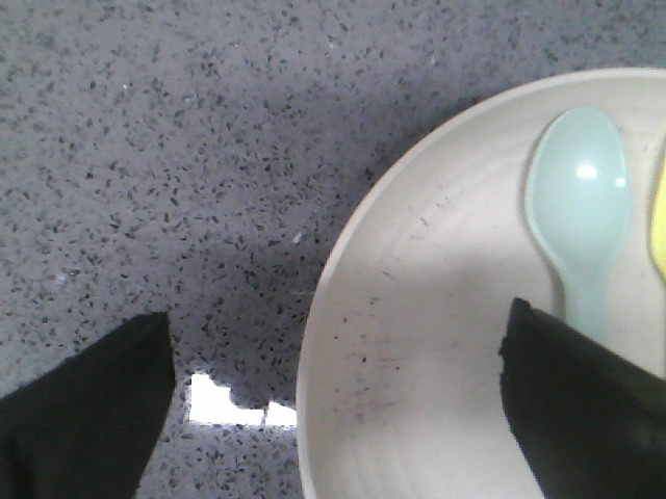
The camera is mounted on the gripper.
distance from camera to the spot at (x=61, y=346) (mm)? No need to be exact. About 177 millimeters.
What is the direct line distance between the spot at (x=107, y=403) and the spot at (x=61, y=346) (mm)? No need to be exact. I get 110 millimeters.
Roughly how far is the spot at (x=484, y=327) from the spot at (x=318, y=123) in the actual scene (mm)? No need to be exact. It comes to 91 millimeters.
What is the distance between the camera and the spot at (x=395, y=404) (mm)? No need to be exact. It's 170 millimeters away.
